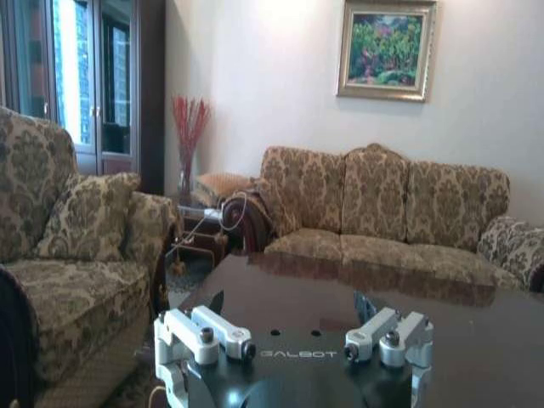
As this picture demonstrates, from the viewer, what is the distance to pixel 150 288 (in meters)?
1.456

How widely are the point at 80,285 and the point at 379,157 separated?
2205 millimetres

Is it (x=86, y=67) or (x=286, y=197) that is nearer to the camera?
(x=286, y=197)

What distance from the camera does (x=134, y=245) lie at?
146.6 cm

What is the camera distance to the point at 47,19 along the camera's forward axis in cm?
269.0

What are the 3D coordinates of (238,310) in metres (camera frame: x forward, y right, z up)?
(0.940, -0.131, -0.271)

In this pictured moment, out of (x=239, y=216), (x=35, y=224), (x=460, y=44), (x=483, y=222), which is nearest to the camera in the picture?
(x=35, y=224)

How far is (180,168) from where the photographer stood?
9.904ft

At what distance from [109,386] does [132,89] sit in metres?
2.048

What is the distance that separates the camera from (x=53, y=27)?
8.879ft

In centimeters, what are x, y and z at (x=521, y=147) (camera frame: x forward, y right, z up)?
(242.0, 214.6, 37.2)

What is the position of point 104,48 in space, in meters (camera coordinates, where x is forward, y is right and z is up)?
(2.599, -1.637, 1.103)

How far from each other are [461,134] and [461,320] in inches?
76.96

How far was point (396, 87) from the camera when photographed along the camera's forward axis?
2.564m

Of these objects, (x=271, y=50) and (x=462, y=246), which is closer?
(x=462, y=246)

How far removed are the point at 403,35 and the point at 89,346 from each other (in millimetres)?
2827

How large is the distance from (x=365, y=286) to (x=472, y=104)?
2.061m

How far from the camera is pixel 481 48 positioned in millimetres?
2418

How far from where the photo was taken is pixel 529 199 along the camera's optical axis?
243.6 cm

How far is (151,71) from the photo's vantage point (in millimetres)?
2725

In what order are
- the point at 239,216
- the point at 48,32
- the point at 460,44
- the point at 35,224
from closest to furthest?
the point at 35,224 → the point at 239,216 → the point at 460,44 → the point at 48,32

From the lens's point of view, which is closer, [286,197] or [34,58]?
[286,197]

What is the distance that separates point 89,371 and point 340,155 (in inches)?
83.05
